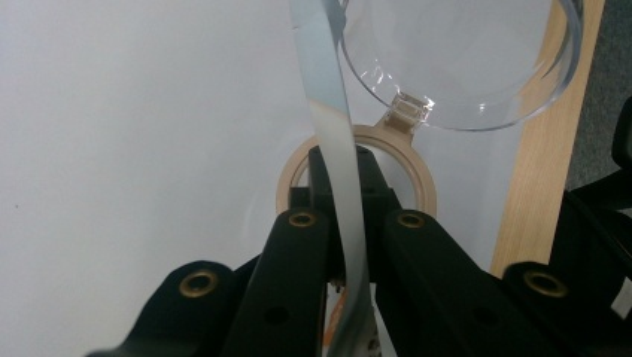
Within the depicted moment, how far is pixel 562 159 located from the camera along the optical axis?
0.27 metres

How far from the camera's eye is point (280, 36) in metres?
0.28

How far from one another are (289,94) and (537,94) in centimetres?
19.2

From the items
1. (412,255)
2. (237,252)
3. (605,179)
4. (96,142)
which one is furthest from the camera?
(605,179)

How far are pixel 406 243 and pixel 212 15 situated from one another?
0.29 m

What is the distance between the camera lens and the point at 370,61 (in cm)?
14.1

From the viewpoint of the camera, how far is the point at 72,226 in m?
0.26

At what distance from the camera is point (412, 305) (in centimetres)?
6.4

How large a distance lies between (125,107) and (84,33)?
86mm

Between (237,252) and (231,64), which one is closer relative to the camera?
(237,252)

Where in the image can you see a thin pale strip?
(328, 112)

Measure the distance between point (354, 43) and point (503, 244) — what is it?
21.1cm

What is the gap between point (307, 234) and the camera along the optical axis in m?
0.07

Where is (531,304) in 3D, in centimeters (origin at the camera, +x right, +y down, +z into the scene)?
(3.9, 2.3, 5.8)

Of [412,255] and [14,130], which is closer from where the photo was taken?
[412,255]

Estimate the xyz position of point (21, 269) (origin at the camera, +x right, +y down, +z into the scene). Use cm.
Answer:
(-23.4, 7.3, 25.6)

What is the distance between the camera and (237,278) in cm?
6.5

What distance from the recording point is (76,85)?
0.924ft
